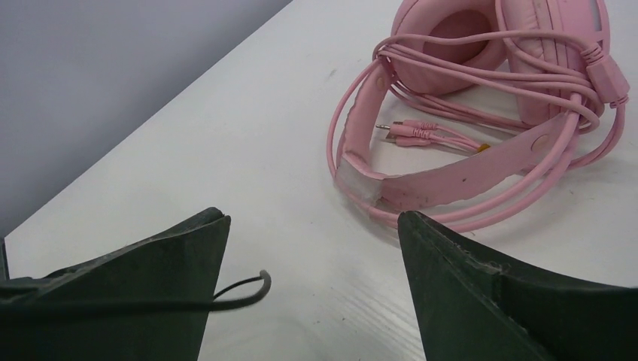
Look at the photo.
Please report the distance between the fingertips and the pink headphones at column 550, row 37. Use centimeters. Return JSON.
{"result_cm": 16.9}

